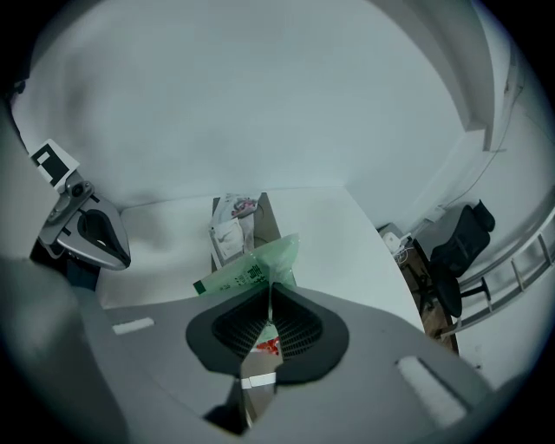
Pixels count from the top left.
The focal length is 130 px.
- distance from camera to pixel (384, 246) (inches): 12.4
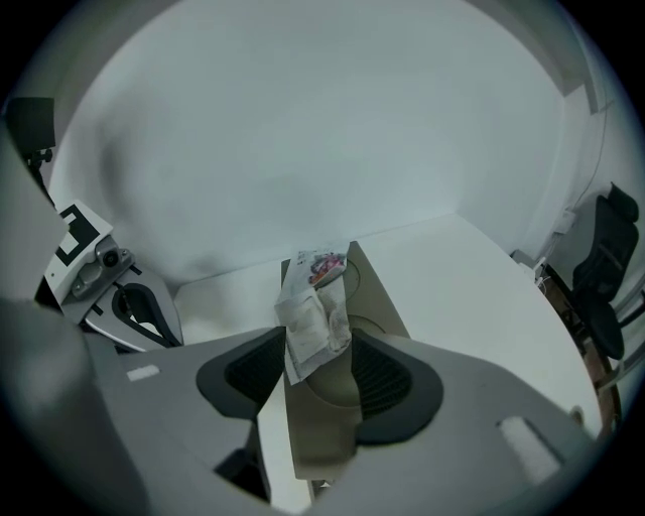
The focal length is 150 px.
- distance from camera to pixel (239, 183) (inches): 9.3
